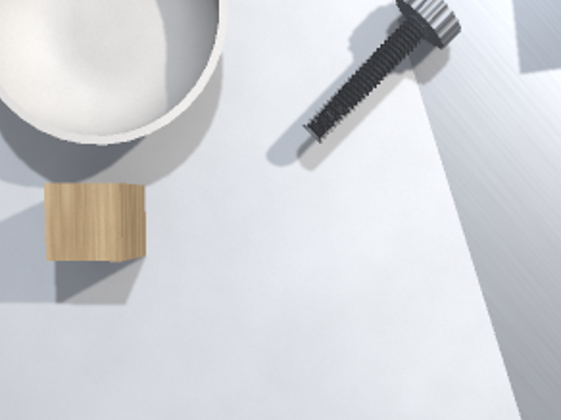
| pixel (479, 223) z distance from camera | 10 inches |
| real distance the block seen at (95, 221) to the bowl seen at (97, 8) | 3 inches |
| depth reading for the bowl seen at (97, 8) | 11 inches |
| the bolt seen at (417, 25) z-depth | 10 inches |
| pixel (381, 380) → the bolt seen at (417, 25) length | 5 inches |
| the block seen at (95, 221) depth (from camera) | 10 inches |
